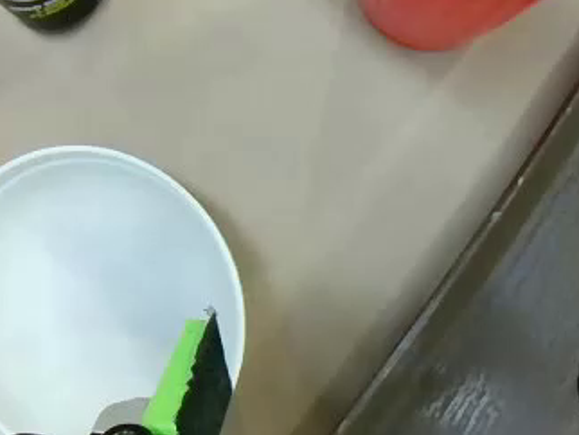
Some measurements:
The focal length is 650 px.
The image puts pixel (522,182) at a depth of 227 millimeters.
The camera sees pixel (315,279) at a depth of 252 millimeters.
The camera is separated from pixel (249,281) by 253 millimeters.
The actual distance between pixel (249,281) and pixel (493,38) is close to 141 millimeters.
